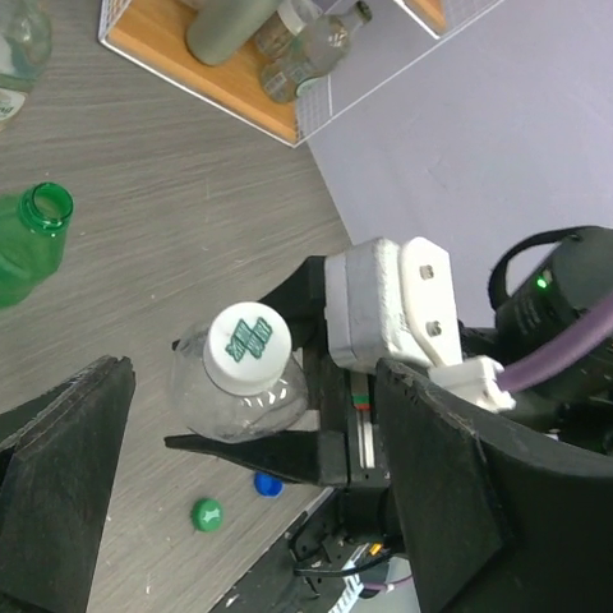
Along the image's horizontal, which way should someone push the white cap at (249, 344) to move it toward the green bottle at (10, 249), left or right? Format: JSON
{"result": "left"}
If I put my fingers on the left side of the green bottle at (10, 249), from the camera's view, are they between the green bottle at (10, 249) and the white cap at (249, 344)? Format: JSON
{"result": "no"}
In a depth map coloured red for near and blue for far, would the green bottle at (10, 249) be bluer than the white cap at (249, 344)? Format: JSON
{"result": "yes"}
